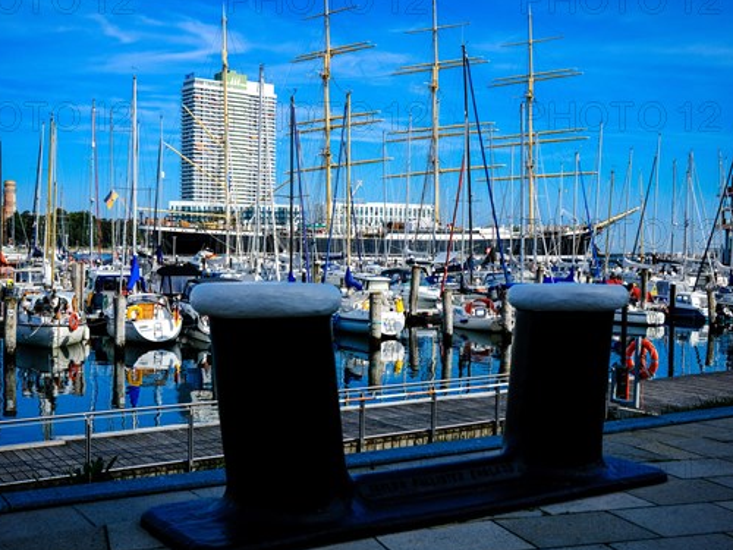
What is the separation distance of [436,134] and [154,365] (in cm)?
4347

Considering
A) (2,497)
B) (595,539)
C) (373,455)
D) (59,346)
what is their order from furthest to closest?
(59,346) → (373,455) → (2,497) → (595,539)

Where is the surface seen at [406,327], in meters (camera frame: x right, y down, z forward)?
(2.40, 3.14, 50.52)

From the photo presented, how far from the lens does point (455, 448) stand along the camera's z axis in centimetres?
862

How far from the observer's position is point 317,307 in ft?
17.6

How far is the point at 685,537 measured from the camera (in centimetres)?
562

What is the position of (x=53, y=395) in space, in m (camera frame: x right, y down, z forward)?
(-10.63, 4.08, 28.90)

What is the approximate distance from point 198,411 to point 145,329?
53.2 feet

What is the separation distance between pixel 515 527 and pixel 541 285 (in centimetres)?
217

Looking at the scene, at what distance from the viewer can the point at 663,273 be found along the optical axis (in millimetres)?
72307

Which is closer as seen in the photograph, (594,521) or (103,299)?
(594,521)

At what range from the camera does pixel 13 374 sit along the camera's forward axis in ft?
107

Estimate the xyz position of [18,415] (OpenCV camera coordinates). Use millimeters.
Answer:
(-10512, 4250, 25699)

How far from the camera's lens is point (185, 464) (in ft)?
46.5

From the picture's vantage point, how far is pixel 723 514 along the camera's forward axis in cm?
620

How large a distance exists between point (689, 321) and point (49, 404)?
41.3 m

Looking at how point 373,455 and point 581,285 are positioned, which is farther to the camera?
point 373,455

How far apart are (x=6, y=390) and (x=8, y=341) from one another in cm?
491

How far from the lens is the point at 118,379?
3227 centimetres

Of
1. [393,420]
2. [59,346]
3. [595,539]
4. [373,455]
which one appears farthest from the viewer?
[59,346]

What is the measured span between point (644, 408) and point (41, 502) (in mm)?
12753

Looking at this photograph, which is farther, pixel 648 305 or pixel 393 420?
pixel 648 305

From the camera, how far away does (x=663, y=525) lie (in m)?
5.85
